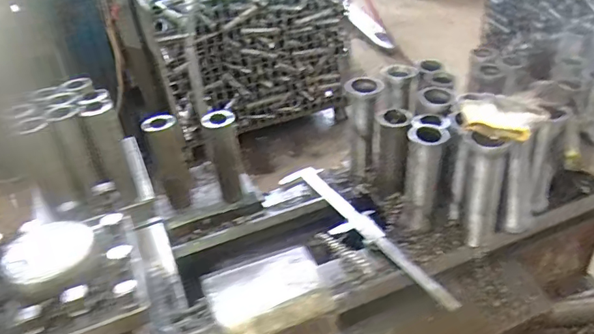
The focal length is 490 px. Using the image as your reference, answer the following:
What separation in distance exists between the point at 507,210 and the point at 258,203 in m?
0.417

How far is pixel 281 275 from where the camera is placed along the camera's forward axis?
58.6 cm

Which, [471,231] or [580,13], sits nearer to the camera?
[471,231]

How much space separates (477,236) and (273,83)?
5.497ft

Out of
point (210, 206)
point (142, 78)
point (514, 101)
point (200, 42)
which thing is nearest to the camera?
point (514, 101)

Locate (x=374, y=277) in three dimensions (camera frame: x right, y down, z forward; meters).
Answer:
(0.117, 0.165, 0.729)

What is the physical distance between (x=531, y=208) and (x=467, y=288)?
6.75 inches

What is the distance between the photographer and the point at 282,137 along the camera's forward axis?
2494 millimetres

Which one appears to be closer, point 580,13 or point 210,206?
point 210,206

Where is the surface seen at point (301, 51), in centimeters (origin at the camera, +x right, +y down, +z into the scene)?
(2.0, -54.0, 226.1)

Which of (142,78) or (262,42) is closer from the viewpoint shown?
(262,42)

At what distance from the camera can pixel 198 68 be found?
2.167m

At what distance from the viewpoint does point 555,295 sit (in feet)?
3.399

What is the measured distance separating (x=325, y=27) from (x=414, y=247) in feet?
5.471

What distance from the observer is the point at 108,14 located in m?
2.223

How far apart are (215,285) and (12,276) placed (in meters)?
0.216

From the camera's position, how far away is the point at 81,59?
90.23 inches

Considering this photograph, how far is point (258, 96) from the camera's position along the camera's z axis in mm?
2305

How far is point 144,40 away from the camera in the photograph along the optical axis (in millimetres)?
2308

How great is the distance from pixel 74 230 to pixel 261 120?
6.224ft

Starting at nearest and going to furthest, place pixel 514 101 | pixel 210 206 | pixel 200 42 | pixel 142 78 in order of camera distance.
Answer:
pixel 514 101, pixel 210 206, pixel 200 42, pixel 142 78

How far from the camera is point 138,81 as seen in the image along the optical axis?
239.9 cm

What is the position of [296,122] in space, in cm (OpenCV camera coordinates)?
(-0.5, -23.9, 258.3)
